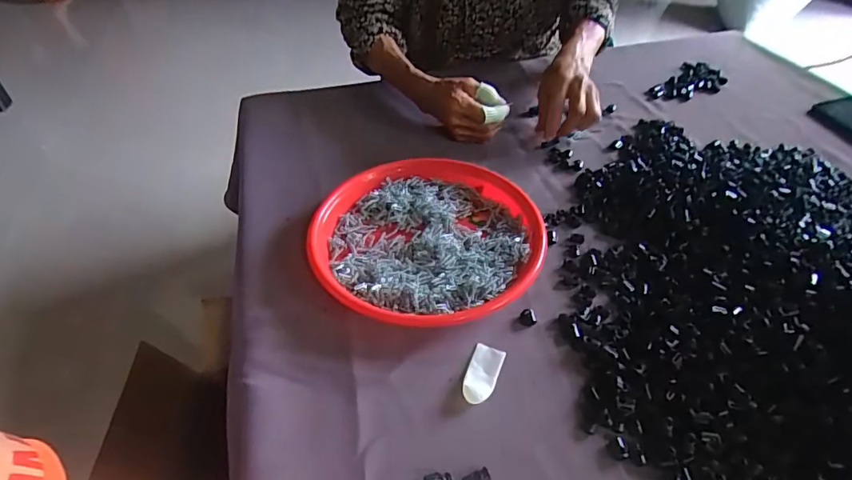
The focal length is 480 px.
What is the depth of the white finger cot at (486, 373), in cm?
41.4
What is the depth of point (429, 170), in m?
0.499
